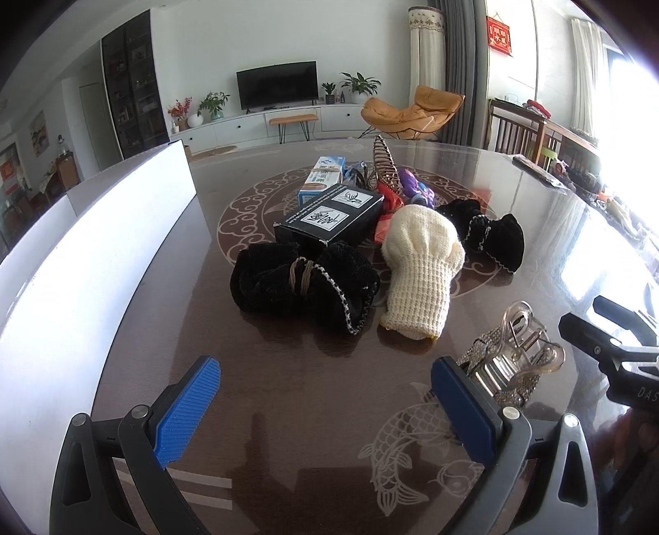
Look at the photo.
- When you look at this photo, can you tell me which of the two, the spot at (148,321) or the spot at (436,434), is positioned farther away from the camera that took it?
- The spot at (148,321)
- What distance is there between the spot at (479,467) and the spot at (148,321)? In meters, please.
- 0.271 meters
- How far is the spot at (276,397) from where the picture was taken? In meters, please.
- 0.141 meters
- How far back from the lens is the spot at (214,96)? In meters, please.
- 2.125 meters
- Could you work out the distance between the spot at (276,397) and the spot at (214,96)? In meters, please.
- 3.247 meters
